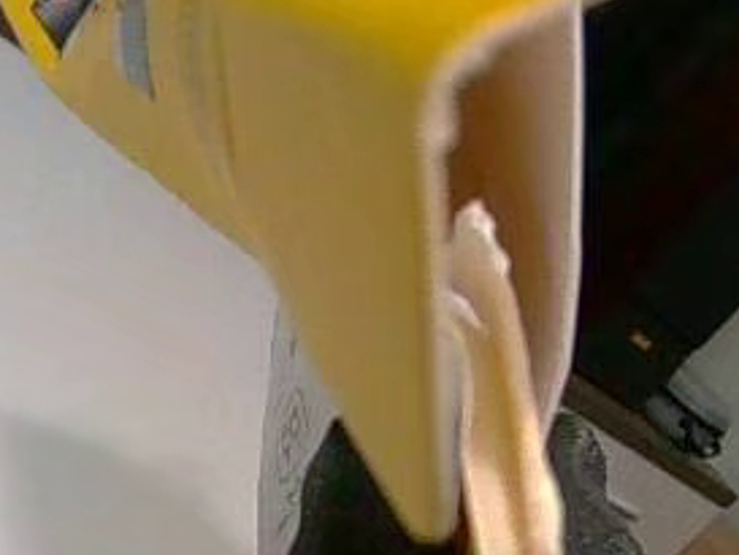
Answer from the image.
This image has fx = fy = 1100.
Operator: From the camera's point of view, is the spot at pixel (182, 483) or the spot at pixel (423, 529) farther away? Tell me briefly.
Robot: The more distant is the spot at pixel (182, 483).
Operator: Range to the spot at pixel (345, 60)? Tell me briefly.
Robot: Close to 7.6 centimetres.
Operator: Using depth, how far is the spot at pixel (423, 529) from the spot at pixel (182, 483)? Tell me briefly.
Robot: The distance is about 33.2 centimetres.
